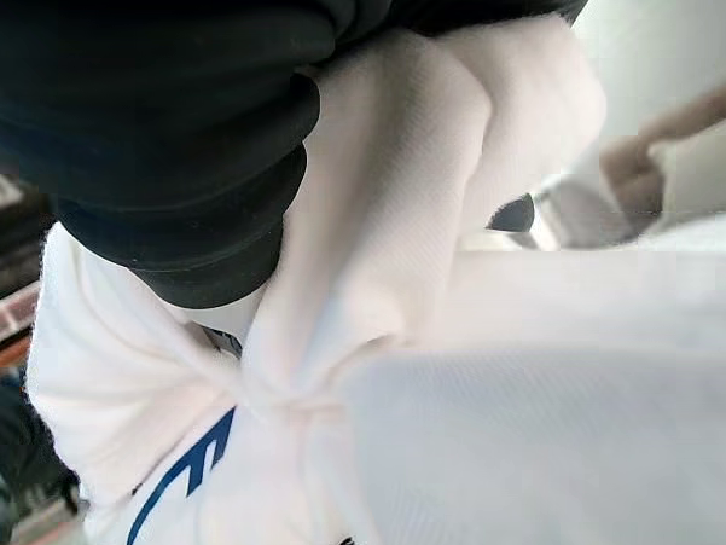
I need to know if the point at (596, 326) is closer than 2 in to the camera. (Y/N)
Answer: N.
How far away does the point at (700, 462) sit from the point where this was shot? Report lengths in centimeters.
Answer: 7.9 cm.
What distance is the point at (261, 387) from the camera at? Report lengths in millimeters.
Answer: 88 mm.
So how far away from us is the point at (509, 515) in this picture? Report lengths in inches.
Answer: 3.6 in.
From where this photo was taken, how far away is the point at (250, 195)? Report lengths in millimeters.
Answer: 64 mm.
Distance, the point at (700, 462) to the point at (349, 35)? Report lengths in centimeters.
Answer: 10.7 cm.
